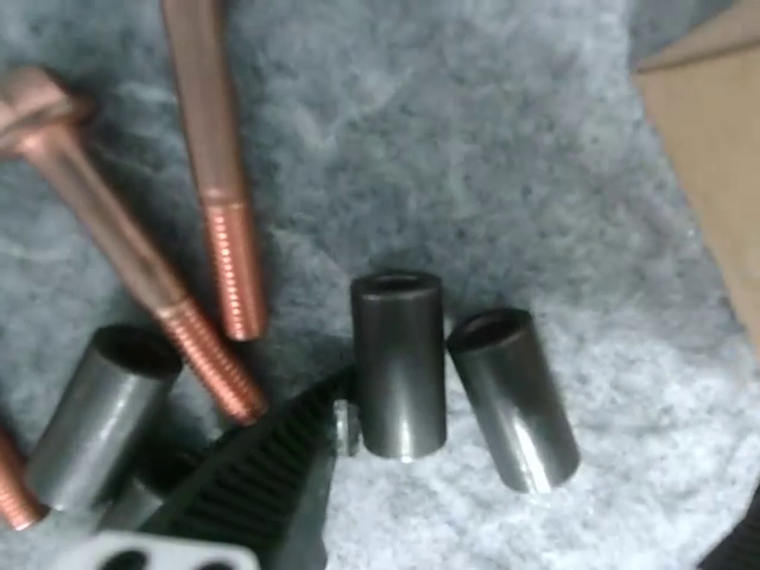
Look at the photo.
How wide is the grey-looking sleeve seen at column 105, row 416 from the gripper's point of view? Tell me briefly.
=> 0.016 m or so.
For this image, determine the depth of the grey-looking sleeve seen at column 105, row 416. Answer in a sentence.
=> I'd estimate 0.093 m.
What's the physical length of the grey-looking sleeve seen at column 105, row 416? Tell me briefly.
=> Around 0.036 m, longest side.
